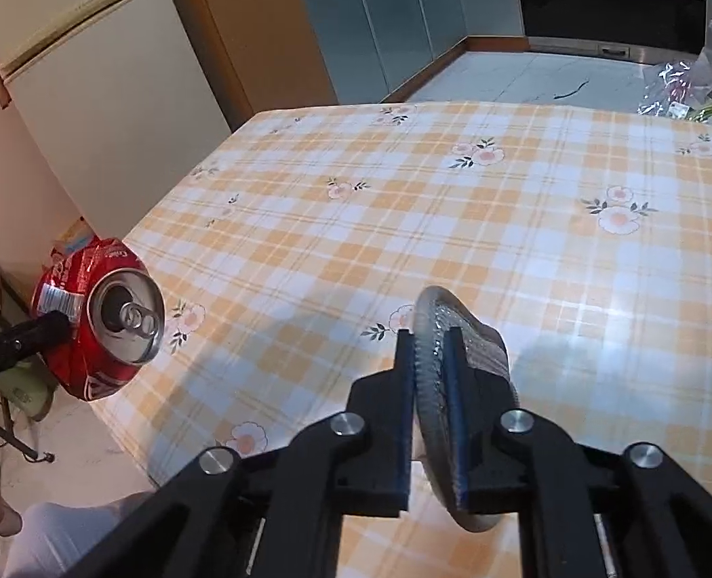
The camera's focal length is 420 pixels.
Depth estimate for pixel (208, 462), please. (Unit: inches) Format: JSON
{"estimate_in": 3}
Range to pixel (382, 146) in inches? Format: JSON
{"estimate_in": 21}
Does pixel (522, 152) or pixel (462, 47) sit farther from the camera? Format: JSON
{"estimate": "pixel (462, 47)"}
